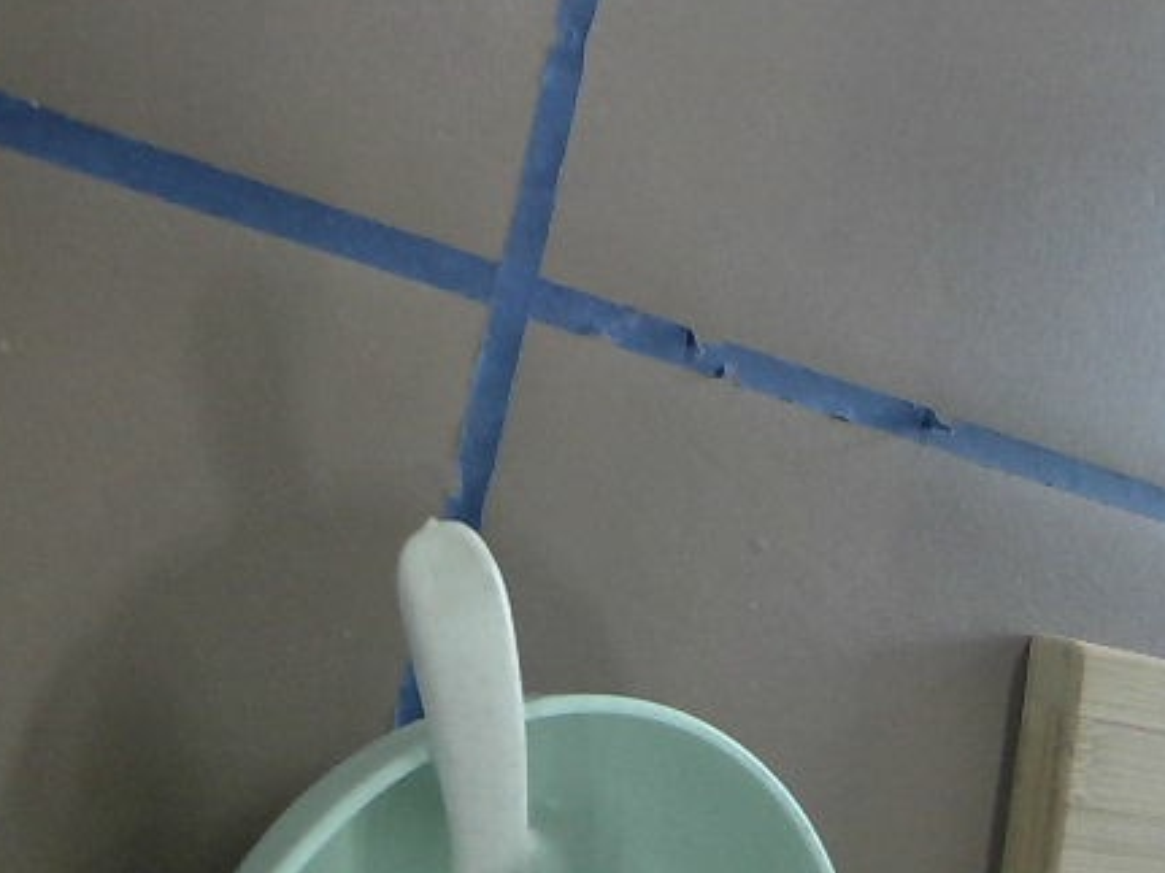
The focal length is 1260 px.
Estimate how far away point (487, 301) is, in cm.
28.1
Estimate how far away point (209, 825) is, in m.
0.245
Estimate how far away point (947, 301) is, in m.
0.346
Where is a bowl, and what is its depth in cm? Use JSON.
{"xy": [660, 822], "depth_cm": 25.3}
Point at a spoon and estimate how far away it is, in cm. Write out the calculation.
Pixel: (455, 614)
Edges: (431, 729), (522, 714)
Apparent span = √((522 − 431)² + (729 − 714)²) = 92 px
True span ≈ 1.6 cm
Depth = focal length × true span ÷ apparent span = 1260 × 1.6 ÷ 92 = 21.9 cm
